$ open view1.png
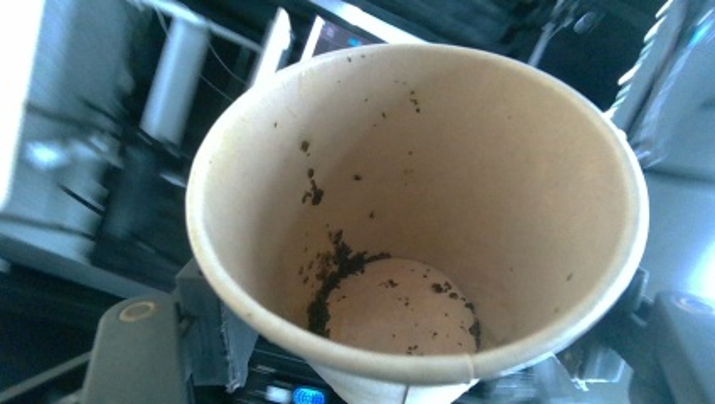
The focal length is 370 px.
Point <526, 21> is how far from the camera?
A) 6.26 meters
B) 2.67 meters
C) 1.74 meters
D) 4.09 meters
C)
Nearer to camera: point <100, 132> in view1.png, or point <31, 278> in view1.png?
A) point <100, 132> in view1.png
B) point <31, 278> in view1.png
B)
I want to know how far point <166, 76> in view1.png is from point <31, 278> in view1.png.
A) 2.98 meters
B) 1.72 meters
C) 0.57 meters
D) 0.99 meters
D)
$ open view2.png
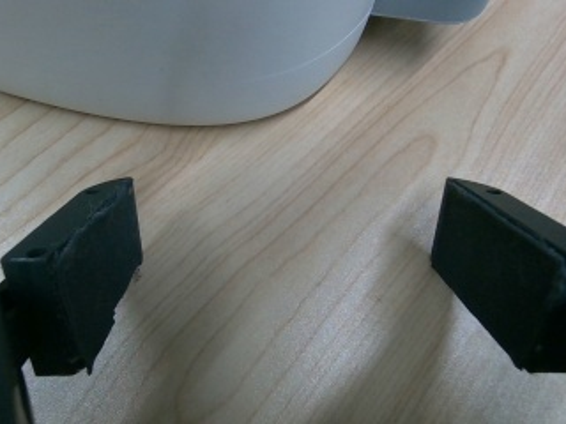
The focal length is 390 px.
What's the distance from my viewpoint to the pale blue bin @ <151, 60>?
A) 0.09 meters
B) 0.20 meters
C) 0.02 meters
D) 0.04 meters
A)
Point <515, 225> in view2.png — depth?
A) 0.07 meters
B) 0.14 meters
A)
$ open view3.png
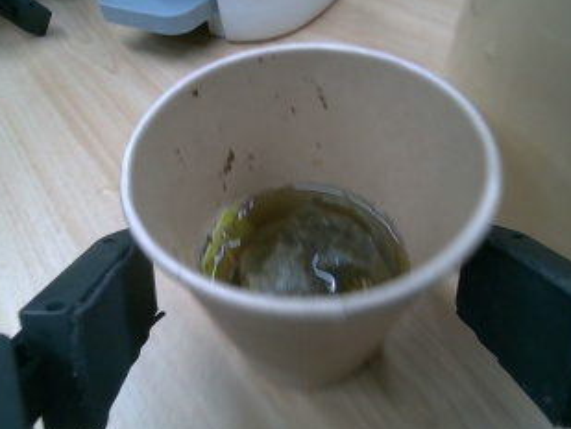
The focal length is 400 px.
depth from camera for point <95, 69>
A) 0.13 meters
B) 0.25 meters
B)
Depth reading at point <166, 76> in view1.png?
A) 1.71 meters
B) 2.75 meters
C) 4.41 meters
A)
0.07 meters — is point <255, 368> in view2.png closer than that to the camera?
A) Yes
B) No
B)
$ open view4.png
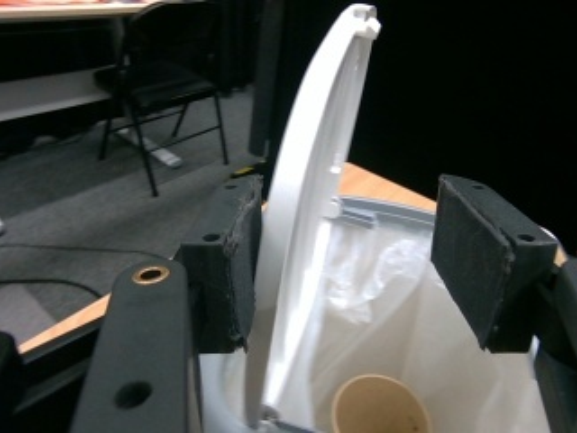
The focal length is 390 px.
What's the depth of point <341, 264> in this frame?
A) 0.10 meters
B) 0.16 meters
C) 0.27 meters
C)
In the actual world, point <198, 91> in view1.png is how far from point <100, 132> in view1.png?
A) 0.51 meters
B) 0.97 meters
A)
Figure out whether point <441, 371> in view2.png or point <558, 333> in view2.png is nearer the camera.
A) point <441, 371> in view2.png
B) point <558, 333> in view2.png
B)
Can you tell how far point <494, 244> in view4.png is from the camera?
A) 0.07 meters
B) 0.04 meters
A)
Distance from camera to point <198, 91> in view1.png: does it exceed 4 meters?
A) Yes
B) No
B)
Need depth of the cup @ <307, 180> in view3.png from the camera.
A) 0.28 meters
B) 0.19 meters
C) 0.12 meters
C)
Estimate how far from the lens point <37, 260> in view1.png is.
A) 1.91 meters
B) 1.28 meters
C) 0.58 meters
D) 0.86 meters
B)
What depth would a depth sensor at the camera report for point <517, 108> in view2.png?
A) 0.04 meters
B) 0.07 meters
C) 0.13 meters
C)
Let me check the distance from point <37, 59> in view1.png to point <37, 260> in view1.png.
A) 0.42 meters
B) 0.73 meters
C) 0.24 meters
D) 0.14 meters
B)
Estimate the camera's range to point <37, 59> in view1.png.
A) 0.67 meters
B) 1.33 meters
B)
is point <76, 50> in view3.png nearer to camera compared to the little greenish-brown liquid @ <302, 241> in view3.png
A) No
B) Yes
A)
